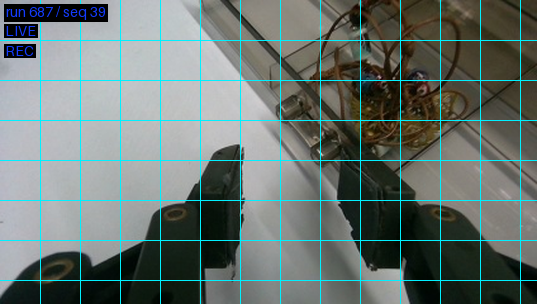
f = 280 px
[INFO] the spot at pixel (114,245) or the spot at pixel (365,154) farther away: the spot at pixel (114,245)
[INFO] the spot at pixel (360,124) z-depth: 12.8 cm
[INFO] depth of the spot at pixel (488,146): 13.3 cm
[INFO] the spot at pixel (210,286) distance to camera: 11.1 cm
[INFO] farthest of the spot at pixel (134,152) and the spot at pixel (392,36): the spot at pixel (392,36)
